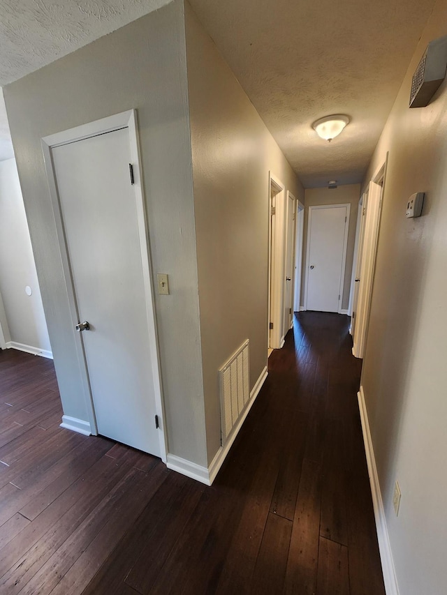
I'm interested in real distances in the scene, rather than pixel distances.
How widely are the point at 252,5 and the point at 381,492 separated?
2.41m

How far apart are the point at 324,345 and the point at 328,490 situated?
7.31ft

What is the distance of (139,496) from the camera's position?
1.44 meters

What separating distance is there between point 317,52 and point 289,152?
5.15 ft

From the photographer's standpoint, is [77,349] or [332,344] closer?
[77,349]

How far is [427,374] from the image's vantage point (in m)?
0.86

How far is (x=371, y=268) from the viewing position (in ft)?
8.33

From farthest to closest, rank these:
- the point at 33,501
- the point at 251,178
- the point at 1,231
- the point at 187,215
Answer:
the point at 1,231
the point at 251,178
the point at 33,501
the point at 187,215

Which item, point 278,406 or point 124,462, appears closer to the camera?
point 124,462

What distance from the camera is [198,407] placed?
142cm

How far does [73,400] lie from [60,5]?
228 centimetres

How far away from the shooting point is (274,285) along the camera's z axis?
322 cm

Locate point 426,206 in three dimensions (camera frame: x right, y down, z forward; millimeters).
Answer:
(840, -379, 1026)

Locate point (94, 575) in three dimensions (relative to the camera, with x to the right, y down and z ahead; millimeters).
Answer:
(-569, 1230, 1095)

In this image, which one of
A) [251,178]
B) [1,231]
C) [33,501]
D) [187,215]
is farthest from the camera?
[1,231]

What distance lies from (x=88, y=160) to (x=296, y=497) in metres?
2.26

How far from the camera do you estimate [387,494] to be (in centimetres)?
122

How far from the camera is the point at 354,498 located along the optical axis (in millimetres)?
1410

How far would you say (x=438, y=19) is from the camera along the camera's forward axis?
99 cm

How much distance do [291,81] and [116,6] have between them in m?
1.05

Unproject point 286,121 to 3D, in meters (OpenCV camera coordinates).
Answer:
(0.53, -1.50, 2.12)

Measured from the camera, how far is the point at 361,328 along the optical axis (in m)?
2.98

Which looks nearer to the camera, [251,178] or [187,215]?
[187,215]
